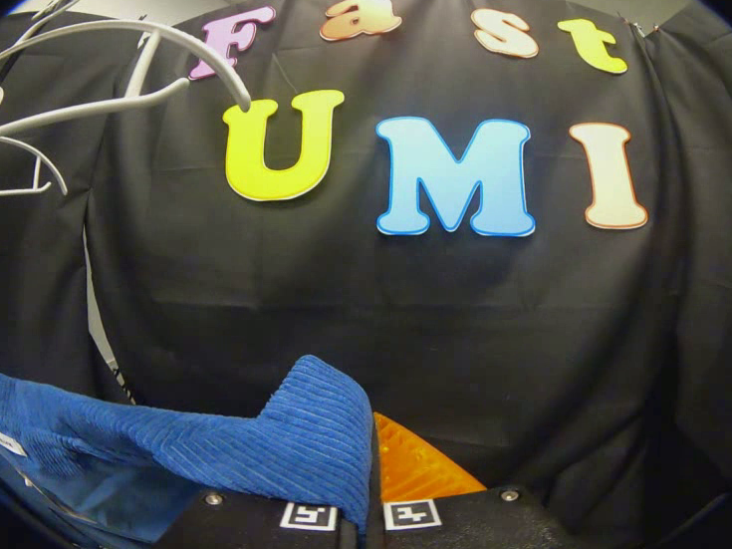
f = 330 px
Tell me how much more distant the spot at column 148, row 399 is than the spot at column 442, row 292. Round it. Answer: 11 centimeters
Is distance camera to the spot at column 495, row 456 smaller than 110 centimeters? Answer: Yes
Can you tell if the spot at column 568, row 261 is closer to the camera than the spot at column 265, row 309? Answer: Yes
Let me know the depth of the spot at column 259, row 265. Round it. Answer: 68 centimeters
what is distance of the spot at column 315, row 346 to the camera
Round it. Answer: 67 centimeters
